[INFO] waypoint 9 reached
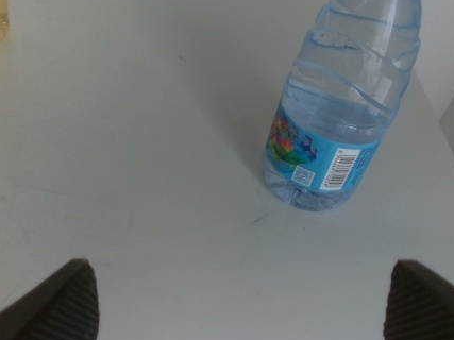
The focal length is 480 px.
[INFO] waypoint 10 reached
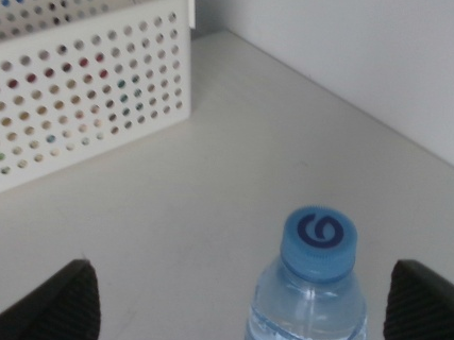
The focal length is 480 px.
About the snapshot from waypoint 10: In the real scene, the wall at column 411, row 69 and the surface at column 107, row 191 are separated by 0.331 metres, point to point.
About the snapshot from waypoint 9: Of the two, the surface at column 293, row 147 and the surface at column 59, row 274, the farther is the surface at column 293, row 147.
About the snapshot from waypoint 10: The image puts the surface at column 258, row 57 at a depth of 0.684 metres.
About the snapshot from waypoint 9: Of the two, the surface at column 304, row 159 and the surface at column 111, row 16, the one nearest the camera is the surface at column 304, row 159.
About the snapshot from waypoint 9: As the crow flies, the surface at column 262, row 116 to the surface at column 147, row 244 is 0.155 metres.
